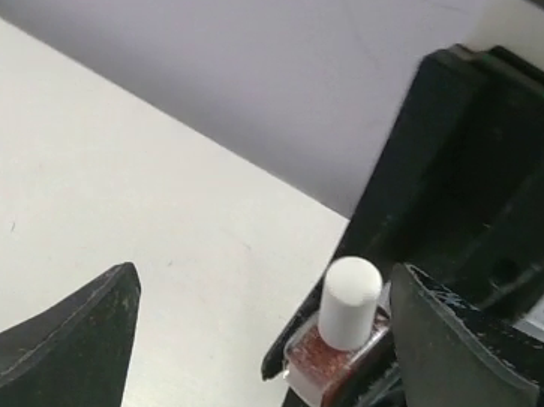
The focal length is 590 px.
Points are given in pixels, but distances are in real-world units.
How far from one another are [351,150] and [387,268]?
0.64m

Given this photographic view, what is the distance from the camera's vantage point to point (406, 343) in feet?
0.42

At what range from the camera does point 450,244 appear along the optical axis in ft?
0.71

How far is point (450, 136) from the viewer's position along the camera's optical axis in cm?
18.8

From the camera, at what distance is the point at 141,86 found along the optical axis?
0.88 metres

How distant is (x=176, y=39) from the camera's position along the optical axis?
812 millimetres

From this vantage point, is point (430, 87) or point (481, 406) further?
point (430, 87)

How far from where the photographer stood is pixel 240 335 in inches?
25.72

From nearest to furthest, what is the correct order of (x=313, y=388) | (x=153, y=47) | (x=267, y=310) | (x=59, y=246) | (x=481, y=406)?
1. (x=481, y=406)
2. (x=313, y=388)
3. (x=59, y=246)
4. (x=267, y=310)
5. (x=153, y=47)

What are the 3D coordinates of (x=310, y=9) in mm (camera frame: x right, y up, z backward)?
(48, 238, -723)

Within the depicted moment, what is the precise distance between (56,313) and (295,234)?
67.9cm

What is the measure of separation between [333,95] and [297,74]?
0.182 ft

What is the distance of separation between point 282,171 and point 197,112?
15.5cm

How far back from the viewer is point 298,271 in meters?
0.74

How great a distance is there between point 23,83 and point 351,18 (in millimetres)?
426

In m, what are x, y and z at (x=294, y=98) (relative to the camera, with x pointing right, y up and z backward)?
(0.031, 0.145, -0.810)

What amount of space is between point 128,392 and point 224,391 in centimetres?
9.9

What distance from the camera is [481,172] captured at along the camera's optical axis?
0.652 ft

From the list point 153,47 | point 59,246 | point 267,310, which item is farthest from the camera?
point 153,47

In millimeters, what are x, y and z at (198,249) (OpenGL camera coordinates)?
(-88, -55, -704)

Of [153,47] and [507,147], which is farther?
[153,47]

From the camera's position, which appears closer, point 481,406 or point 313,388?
point 481,406

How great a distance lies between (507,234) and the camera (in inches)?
7.04
